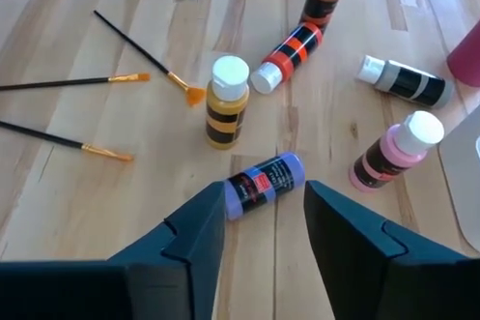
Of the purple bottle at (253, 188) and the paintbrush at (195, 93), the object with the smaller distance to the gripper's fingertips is the purple bottle.
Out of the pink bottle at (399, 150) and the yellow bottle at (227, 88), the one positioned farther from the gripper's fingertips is the pink bottle.
